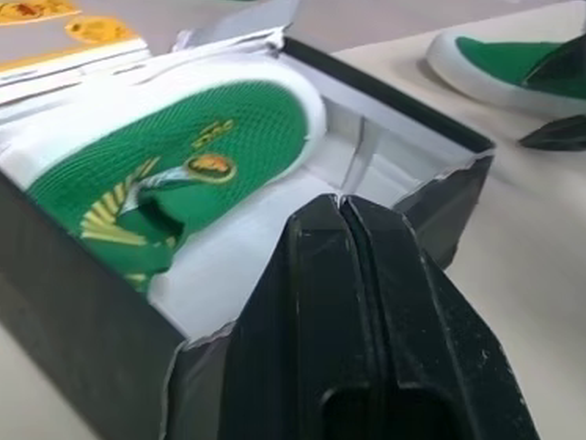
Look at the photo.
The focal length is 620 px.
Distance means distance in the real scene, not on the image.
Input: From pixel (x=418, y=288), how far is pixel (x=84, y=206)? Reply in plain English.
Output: The estimated distance from pixel (x=84, y=206) to pixel (x=418, y=288) is 0.18 metres.
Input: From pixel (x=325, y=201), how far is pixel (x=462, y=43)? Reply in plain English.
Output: The estimated distance from pixel (x=462, y=43) to pixel (x=325, y=201) is 0.41 metres.
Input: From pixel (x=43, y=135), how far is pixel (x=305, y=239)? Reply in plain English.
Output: The estimated distance from pixel (x=305, y=239) to pixel (x=43, y=135) is 0.18 metres.
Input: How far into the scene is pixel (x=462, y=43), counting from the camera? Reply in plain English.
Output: The z-distance from the camera to pixel (x=462, y=43) is 0.45 metres.
